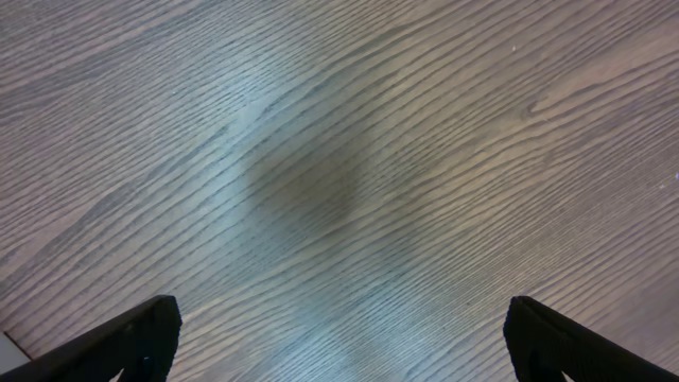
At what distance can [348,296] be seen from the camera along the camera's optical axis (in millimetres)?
314

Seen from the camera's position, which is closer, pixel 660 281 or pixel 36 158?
pixel 36 158

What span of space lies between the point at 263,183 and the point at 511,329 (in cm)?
22.9

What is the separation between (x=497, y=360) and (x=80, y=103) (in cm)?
44.1

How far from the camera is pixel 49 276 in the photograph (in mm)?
276

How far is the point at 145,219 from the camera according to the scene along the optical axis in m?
0.28

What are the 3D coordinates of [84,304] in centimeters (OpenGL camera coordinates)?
(-20.9, -9.5, -28.3)

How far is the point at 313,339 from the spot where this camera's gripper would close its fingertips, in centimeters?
24.4

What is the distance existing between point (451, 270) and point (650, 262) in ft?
0.73

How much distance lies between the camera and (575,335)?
68mm

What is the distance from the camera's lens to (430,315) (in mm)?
329

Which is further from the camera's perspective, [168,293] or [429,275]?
[429,275]

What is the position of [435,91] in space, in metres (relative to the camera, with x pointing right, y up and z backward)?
(0.086, 0.085, -0.298)

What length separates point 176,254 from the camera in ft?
0.94

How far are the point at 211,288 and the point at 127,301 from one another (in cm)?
6.9

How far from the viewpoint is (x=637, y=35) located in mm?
317

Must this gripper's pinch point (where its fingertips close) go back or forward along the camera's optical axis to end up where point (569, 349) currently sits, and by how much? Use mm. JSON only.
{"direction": "back", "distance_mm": 26}

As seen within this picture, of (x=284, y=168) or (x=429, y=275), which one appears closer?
(x=284, y=168)

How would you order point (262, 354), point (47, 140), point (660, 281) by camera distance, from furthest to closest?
point (660, 281)
point (262, 354)
point (47, 140)

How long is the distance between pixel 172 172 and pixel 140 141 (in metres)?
0.03

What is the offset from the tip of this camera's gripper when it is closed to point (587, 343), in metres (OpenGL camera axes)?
(0.048, 0.005, 0.030)

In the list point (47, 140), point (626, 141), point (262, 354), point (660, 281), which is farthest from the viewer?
point (660, 281)

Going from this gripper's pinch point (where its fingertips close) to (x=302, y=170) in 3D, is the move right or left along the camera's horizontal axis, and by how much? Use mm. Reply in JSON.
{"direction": "left", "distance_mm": 28}

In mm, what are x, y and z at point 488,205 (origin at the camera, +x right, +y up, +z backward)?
(142, -15, -321)

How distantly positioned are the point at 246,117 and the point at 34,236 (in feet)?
0.63

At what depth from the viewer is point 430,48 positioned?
11.49 inches

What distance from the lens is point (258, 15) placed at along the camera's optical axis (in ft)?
0.88
